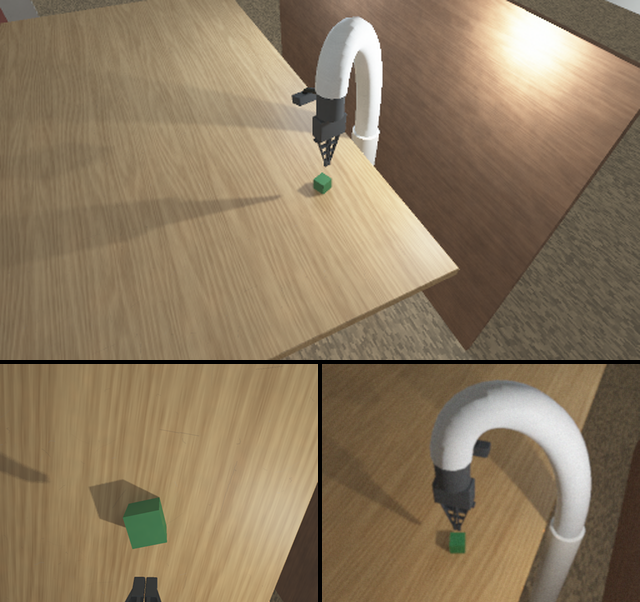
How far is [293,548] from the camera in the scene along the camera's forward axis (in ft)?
2.335

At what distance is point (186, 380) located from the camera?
21.3cm

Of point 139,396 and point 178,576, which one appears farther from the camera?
point 178,576

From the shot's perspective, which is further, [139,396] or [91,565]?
[91,565]

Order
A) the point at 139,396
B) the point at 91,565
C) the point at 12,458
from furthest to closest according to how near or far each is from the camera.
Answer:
the point at 91,565 → the point at 12,458 → the point at 139,396

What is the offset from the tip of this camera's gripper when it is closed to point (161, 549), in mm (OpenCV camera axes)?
(13, 9, 104)

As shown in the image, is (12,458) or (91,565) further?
(91,565)

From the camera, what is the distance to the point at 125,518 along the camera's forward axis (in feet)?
0.705

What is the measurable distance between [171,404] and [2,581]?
322 millimetres

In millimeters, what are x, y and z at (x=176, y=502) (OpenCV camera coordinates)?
(20, 23, 250)

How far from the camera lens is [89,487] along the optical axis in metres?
0.246

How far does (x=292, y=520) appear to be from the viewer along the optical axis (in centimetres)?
25.4

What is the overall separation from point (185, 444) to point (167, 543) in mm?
127

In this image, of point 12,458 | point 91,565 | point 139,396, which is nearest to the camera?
point 139,396

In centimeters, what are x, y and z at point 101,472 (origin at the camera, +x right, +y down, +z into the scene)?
(-6.7, -1.2, 24.1)

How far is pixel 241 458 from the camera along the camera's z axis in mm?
234

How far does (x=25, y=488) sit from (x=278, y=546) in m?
0.318

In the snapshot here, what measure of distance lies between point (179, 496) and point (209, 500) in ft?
0.117

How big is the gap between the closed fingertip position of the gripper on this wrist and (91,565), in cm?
14.2

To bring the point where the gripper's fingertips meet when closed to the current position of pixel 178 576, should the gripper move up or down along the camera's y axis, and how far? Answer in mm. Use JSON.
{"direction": "down", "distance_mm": 49}

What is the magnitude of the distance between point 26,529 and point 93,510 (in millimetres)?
91

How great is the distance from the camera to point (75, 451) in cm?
23.5

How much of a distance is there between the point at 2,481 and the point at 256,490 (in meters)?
0.299

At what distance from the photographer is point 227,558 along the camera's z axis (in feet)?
0.885

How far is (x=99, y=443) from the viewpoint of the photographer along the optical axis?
232mm

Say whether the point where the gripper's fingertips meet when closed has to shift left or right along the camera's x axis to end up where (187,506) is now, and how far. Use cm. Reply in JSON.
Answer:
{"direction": "right", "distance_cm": 4.5}

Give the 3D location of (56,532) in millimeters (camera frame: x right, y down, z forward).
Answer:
(-130, 62, 264)
